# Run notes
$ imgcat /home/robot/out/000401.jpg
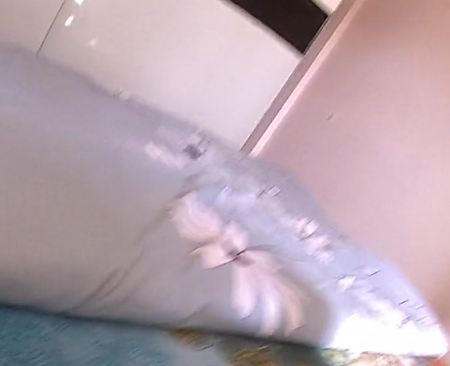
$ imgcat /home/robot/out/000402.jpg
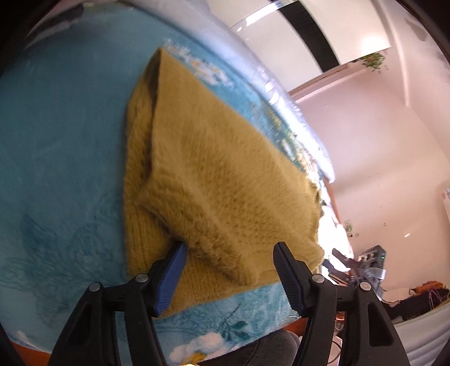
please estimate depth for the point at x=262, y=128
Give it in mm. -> approximately 408 millimetres
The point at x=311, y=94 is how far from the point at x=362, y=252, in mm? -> approximately 3067 millimetres
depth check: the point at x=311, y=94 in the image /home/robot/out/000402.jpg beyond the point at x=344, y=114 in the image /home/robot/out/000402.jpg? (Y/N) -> Y
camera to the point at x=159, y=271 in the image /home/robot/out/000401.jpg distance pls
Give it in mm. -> approximately 349 millimetres
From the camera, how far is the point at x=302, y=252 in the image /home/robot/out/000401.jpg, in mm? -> approximately 689 millimetres
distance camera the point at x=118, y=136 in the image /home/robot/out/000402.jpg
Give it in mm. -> approximately 127 millimetres
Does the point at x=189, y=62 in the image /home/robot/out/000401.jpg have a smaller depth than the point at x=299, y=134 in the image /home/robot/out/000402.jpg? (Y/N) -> N
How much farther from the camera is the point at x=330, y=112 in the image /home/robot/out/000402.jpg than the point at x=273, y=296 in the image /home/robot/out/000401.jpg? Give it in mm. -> 1931 millimetres
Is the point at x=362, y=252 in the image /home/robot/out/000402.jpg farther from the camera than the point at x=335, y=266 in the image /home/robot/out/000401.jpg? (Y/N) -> Y
